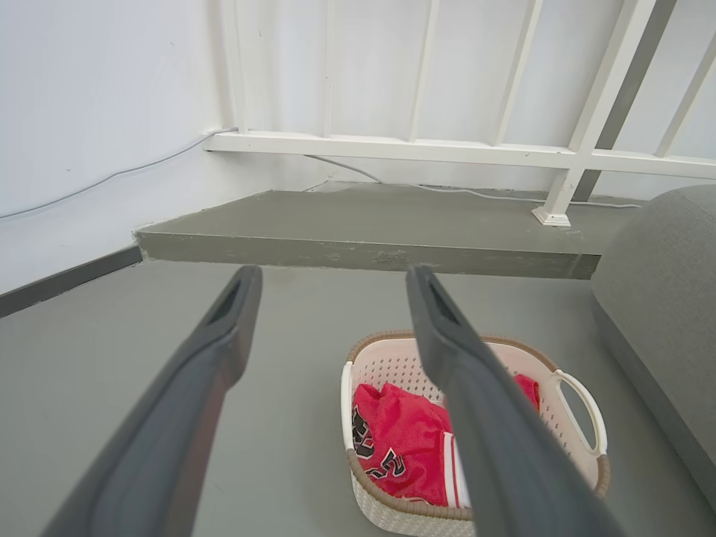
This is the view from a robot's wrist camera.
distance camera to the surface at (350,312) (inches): 29.3
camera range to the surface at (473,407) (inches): 2.7
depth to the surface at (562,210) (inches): 37.4
